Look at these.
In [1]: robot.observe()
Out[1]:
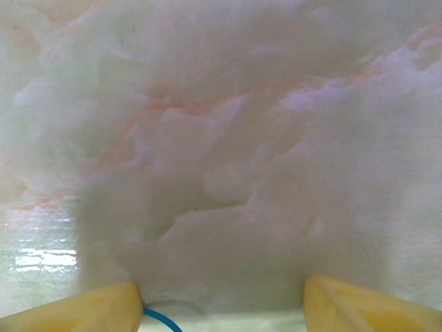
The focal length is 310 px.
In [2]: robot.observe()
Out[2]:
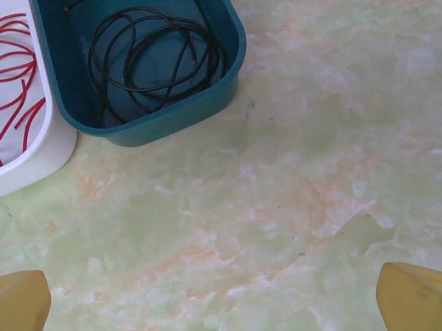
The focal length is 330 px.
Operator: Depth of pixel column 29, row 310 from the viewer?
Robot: 3.3 inches
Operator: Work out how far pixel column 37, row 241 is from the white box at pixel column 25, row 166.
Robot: 3.1 inches
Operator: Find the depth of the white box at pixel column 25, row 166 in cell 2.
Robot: 10.5 inches
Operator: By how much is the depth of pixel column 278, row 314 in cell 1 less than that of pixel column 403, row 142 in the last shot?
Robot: 7.5 inches
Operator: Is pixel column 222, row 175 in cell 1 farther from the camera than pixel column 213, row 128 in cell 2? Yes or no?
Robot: no
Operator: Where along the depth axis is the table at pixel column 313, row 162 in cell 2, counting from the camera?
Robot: 11.5 inches
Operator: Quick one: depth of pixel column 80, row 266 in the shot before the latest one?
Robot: 3.5 inches
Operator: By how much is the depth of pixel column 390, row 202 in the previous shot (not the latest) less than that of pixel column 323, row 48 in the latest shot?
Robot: 9.2 inches
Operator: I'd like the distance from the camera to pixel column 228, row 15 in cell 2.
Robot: 10.5 inches
